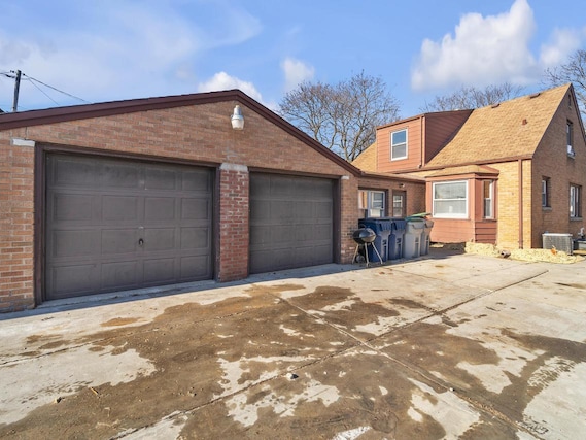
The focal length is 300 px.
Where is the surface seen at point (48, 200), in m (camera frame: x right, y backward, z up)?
(-3.78, -4.64, 0.30)

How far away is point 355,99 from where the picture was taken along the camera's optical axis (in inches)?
959

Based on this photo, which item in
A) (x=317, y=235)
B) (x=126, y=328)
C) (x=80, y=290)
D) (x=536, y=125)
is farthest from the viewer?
(x=536, y=125)

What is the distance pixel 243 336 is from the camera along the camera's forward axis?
349 cm

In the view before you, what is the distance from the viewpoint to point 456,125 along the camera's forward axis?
14875mm

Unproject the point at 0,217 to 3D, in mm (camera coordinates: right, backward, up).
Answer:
(-4085, -4187, 30)

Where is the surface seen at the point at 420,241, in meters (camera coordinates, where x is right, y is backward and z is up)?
(4.10, -9.41, -0.69)

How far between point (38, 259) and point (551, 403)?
247 inches

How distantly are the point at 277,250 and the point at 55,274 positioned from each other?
4.15 m

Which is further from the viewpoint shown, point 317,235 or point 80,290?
point 317,235

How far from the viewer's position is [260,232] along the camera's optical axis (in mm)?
6811

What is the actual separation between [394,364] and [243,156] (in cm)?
481

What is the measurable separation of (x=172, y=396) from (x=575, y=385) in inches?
135

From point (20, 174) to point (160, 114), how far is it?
2.22m

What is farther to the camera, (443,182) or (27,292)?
(443,182)

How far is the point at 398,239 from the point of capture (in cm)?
897

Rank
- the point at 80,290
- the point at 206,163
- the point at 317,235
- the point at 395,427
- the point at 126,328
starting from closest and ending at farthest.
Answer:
1. the point at 395,427
2. the point at 126,328
3. the point at 80,290
4. the point at 206,163
5. the point at 317,235

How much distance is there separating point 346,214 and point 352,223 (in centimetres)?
32

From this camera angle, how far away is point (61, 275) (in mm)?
4772

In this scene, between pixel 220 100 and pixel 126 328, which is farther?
pixel 220 100

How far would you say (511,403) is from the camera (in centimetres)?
230

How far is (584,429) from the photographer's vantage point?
6.69 ft

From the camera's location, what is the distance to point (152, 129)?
17.2ft
